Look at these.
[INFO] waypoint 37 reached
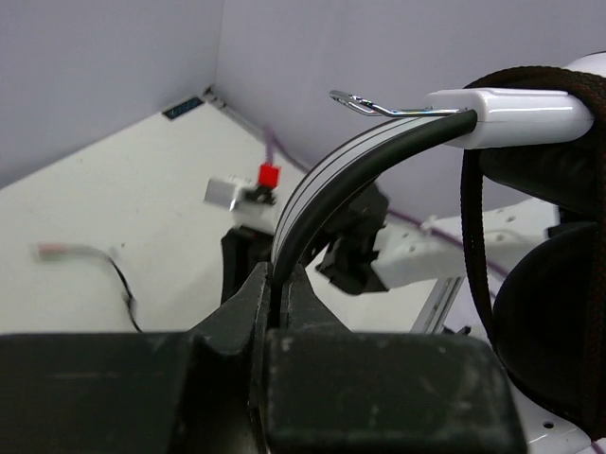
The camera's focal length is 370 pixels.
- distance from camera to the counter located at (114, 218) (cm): 66.8
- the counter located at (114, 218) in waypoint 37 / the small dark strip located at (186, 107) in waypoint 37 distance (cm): 34.6
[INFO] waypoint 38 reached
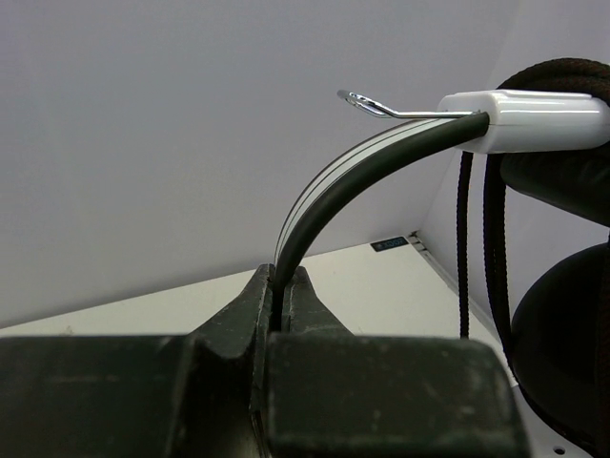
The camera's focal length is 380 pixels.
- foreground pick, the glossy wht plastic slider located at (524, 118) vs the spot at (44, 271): glossy wht plastic slider located at (524, 118)
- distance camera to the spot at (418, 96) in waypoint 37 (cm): 66.0
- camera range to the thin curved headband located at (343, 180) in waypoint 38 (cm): 11.1
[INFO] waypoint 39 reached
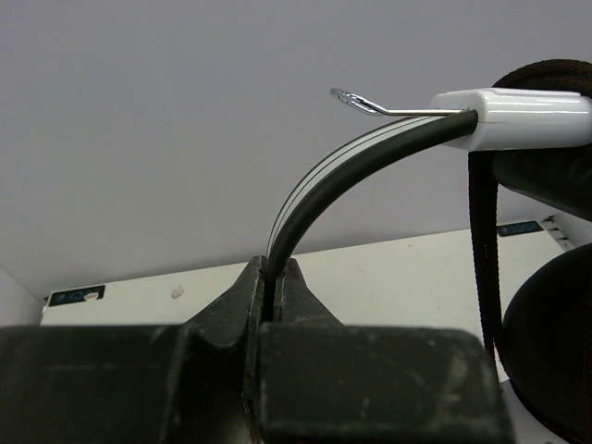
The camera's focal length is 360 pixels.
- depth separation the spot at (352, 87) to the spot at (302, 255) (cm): 26.3
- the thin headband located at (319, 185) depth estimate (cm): 11.4
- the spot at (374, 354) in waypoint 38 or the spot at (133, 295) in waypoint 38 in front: spot at (374, 354) in waypoint 38
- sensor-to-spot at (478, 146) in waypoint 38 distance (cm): 11.1
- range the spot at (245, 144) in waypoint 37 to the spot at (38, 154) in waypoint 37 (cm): 41.0
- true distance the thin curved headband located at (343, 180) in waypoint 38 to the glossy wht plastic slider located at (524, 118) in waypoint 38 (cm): 5.4
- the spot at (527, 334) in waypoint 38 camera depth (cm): 17.5
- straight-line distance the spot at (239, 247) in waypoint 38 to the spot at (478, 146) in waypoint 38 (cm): 73.9
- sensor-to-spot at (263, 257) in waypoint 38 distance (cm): 87.6
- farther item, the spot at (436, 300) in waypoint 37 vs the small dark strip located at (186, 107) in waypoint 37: small dark strip located at (186, 107) in waypoint 37
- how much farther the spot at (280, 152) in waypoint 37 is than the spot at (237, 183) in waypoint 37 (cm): 56.0
